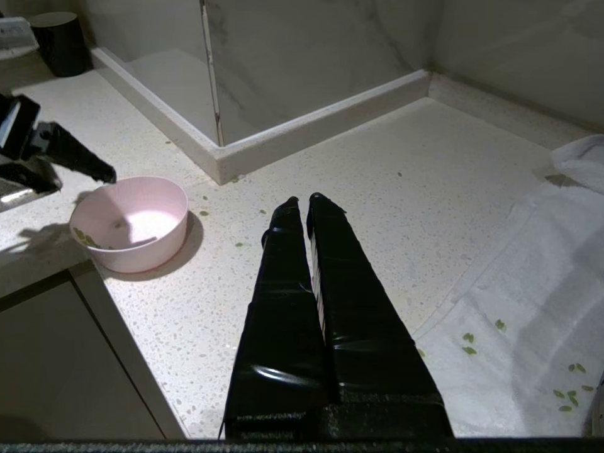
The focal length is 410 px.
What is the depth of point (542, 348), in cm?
34.2
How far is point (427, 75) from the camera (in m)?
0.671
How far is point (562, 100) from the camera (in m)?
0.551
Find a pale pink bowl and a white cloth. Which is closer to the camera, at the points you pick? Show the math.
Pale pink bowl: pixel (129, 216), depth: about 48.1 cm
White cloth: pixel (535, 285), depth: about 39.0 cm
Depths: 39.0 < 48.1
Closer to the camera: white cloth
